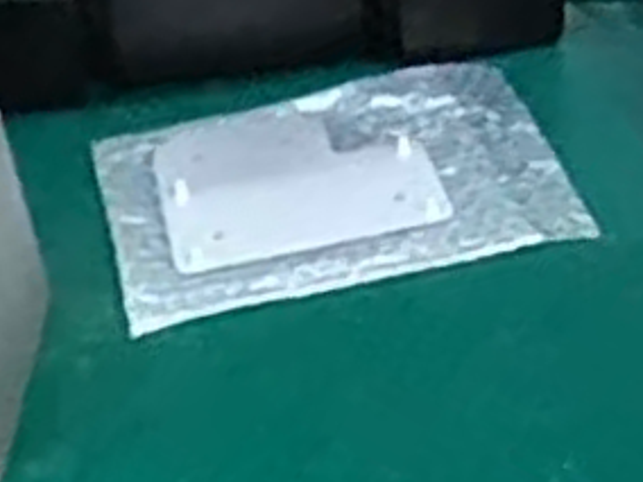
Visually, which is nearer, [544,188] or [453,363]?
[453,363]

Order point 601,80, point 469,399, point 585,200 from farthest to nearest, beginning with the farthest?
point 601,80 → point 585,200 → point 469,399

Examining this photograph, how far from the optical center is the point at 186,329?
683mm

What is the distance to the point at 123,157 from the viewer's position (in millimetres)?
793

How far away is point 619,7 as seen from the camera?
86.1 cm

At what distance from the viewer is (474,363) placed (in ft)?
2.127

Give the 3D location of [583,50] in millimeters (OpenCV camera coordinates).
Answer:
(147, -108, 844)

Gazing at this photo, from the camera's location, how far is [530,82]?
0.823m

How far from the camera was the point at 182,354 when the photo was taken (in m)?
0.672

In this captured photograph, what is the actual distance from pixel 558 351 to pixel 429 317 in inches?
2.42

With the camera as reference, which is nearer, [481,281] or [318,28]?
[481,281]

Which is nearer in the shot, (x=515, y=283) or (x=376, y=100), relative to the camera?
(x=515, y=283)

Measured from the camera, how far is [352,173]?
2.505 feet

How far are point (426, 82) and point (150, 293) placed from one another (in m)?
0.206

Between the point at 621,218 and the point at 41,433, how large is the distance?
283 mm

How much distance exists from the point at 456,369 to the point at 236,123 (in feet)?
0.728

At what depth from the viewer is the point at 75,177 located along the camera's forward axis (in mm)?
780

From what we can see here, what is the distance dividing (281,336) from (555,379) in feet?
0.407

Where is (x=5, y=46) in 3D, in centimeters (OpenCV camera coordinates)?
(-16.1, -10.0, 79.6)

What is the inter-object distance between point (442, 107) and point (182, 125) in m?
0.137

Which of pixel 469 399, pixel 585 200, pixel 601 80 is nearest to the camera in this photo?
pixel 469 399

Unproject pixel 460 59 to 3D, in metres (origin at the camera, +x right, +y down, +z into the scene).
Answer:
(0.078, -0.102, 0.843)

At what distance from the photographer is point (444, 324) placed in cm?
66.9
